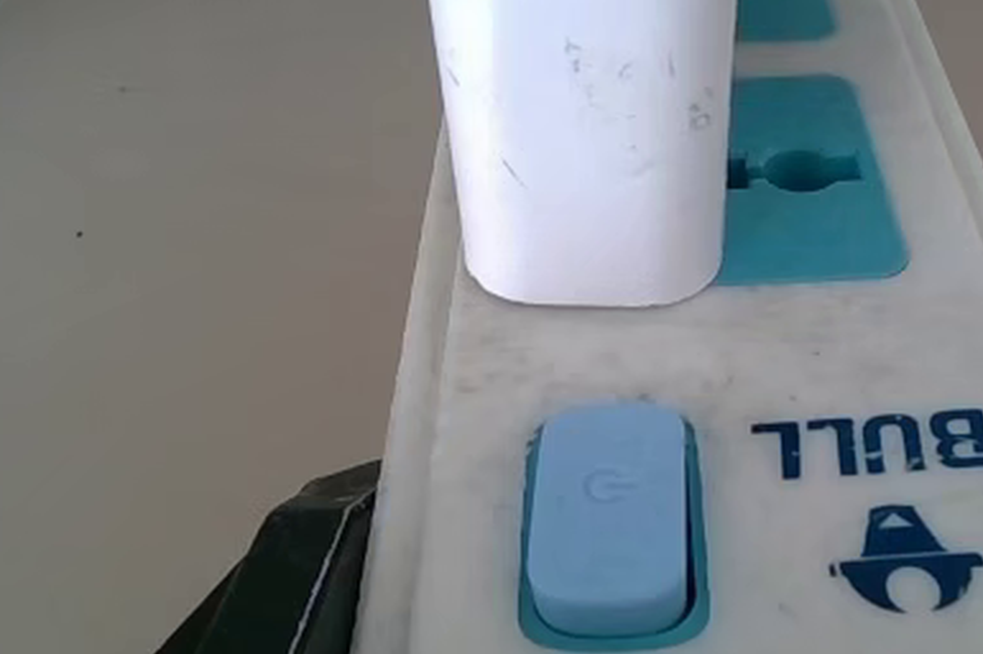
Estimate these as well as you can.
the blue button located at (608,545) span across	1.0 centimetres
